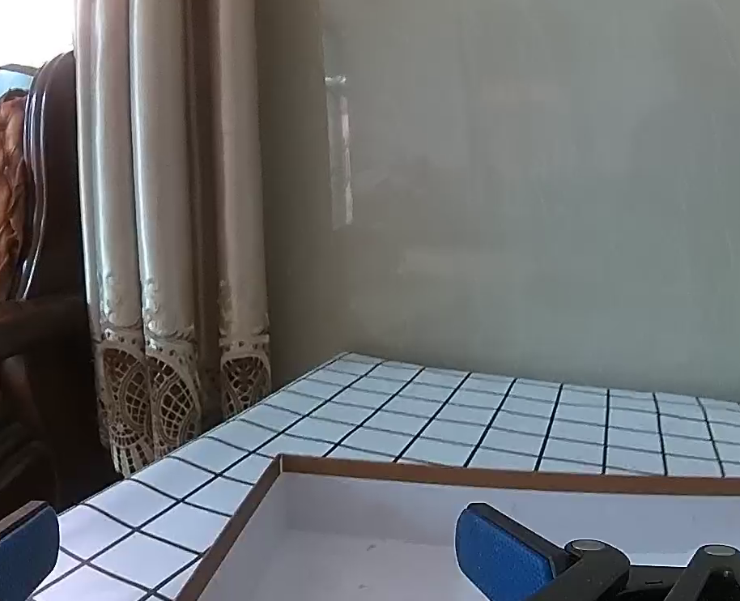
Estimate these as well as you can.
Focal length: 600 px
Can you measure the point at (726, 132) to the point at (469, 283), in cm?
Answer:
It's about 31.4 cm.
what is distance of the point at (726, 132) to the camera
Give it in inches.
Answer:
19.6 in from the camera.
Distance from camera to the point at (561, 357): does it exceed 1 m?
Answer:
nope
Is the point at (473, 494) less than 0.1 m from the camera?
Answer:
nope
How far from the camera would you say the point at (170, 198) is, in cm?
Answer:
I'd say 58.1 cm.
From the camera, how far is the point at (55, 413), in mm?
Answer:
It's 636 mm away.
